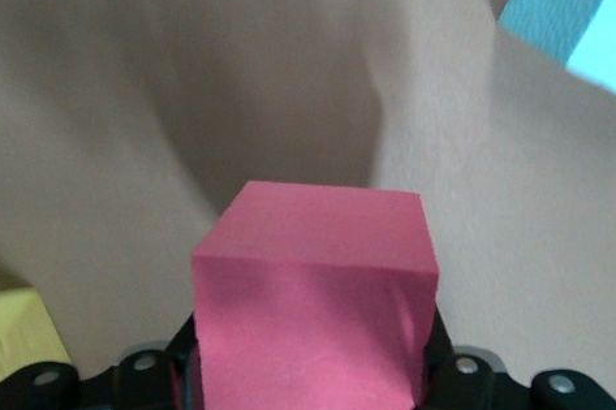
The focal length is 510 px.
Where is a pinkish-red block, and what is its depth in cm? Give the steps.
Location: (317, 276)
Edge pixels: (196, 315), (433, 315)
Size in pixels = 433 − 196 = 237 px
Actual size ≈ 5.7 cm
Depth = focal length × actual size ÷ size in pixels = 510 × 5.7 ÷ 237 = 12.3 cm
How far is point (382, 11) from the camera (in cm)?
18.1
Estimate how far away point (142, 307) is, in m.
0.226
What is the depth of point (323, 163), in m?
0.203
